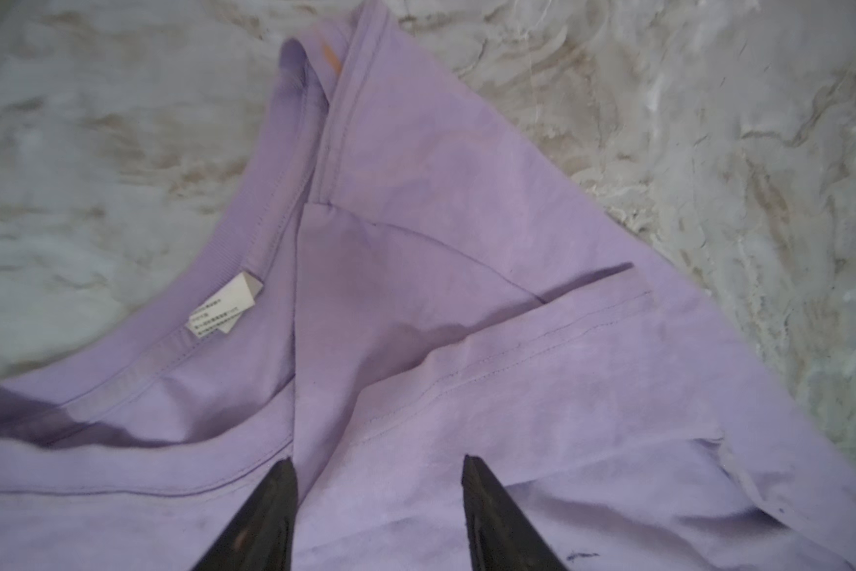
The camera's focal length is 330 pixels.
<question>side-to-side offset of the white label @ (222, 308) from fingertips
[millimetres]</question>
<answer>Left: 67 millimetres</answer>
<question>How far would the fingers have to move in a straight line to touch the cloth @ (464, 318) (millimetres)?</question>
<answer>89 millimetres</answer>
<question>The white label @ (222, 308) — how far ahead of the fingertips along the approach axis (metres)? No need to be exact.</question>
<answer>0.06 metres</answer>
